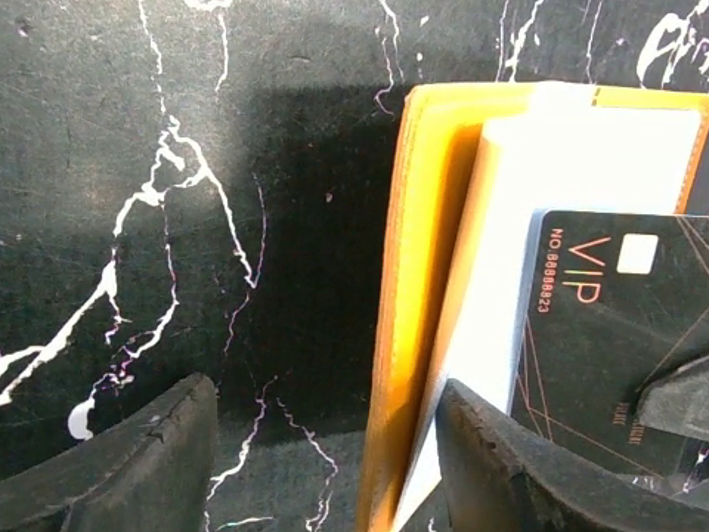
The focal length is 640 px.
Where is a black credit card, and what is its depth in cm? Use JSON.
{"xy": [637, 272], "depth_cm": 17.1}
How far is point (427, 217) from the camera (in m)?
0.124
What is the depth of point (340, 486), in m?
0.190
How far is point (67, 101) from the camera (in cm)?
11.1
